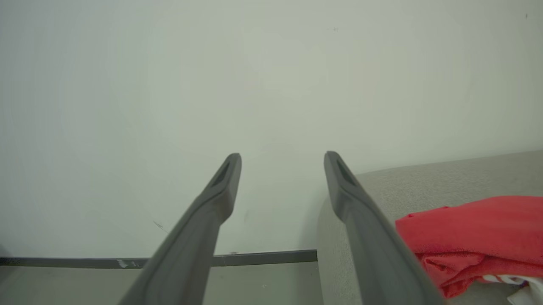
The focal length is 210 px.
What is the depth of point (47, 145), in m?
0.467
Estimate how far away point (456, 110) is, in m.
0.385
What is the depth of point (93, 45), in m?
0.364
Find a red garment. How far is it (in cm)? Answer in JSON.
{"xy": [474, 232], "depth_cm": 16.0}
